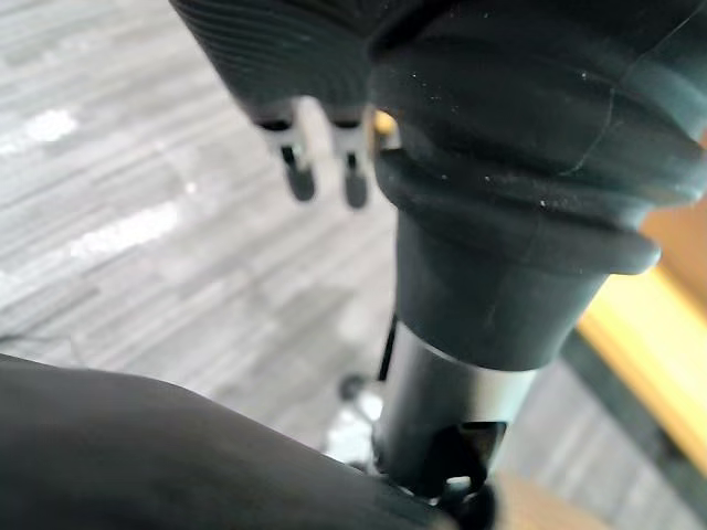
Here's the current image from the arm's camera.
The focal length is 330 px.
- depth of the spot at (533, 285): 6.2 centimetres
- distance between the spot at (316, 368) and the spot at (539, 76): 54.9 centimetres
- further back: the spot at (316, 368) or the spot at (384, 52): The spot at (316, 368)
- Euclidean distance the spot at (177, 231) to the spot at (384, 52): 61.6 centimetres
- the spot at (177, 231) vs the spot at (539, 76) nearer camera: The spot at (539, 76)
